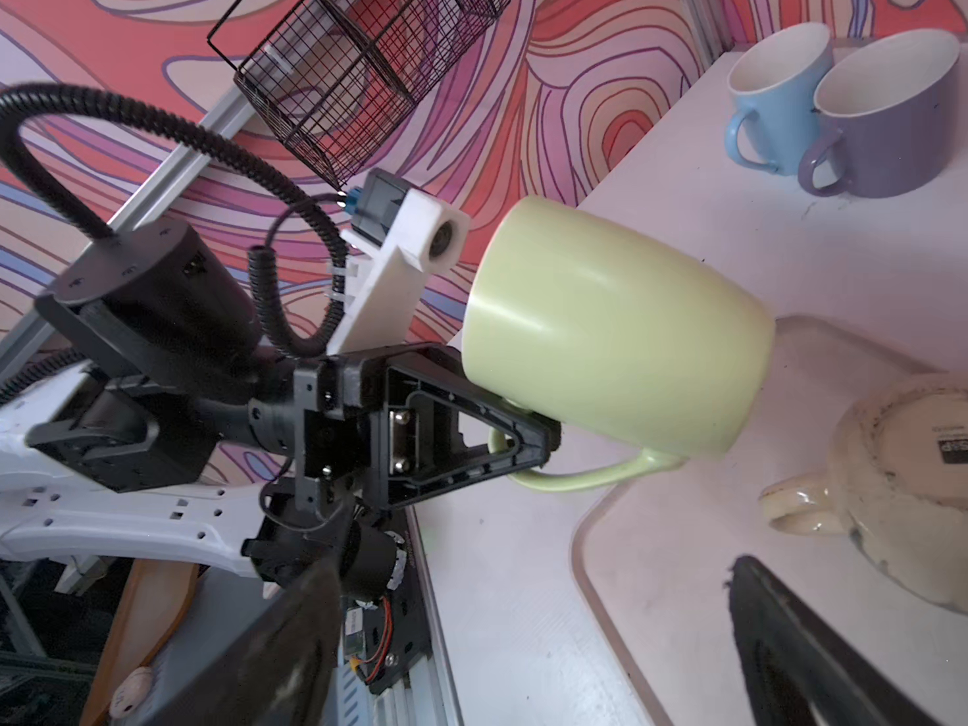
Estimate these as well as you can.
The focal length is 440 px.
(1) If the camera were rotated 180 degrees about its viewing axis, would the handle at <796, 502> appear to the left of the gripper?
Solution: yes
(2) Which direction, right or left, in the image should the stained cream mug at <967, 488> be carried to place it onto the handle?
Solution: left
(3) Moving the purple mug at <897, 135> and the stained cream mug at <967, 488> only sideways so that one eclipses the other as seen from the camera, which does the eclipsing, the stained cream mug at <967, 488> or the purple mug at <897, 135>?
Solution: the stained cream mug
(4) If the robot exchanged the positions of the stained cream mug at <967, 488> and the yellow-green mug at <612, 335>, would the yellow-green mug at <612, 335> appear on the right or left of the stained cream mug at <967, 488>?
Solution: right
(5) When listing objects in order starting from the image's right edge, does the purple mug at <897, 135> come after or before the gripper?
Solution: before
(6) Suppose someone at the camera is told the purple mug at <897, 135> is rightward of the yellow-green mug at <612, 335>. Were they told the truth?
Solution: yes
